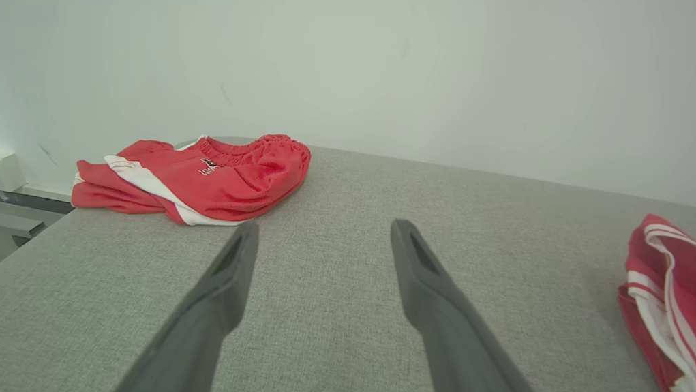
Q: How do point [452, 14] and point [127, 267] compare, which is closer to the camera?
A: point [127, 267]
Q: What's the z-distance of point [659, 152] from the camera in centimetres?
A: 60.3
Q: what's the real distance point [657, 55] to point [659, 152]
In centimetres, please.
A: 16.8
Q: Find out if point [40, 71] is farther than 29cm from the camera
Answer yes or no.
A: yes
Q: Which of point [657, 55] and point [88, 306] is at the front, depth-wise?
A: point [88, 306]
Q: Give me the depth of point [148, 91]. In centimetres, please.
A: 63.8
